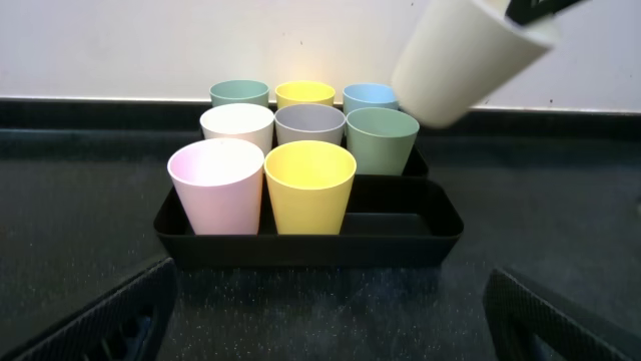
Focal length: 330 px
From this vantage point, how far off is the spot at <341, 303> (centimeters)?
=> Approx. 25.5 centimeters.
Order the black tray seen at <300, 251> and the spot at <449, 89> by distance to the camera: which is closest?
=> The spot at <449, 89>.
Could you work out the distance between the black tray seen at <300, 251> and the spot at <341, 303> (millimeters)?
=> Approx. 51 millimeters.
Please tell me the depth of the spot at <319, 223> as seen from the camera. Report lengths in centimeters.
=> Approx. 25.5 centimeters.
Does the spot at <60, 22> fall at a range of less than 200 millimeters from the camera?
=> No.
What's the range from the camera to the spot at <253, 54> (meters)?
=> Approx. 0.437 meters.
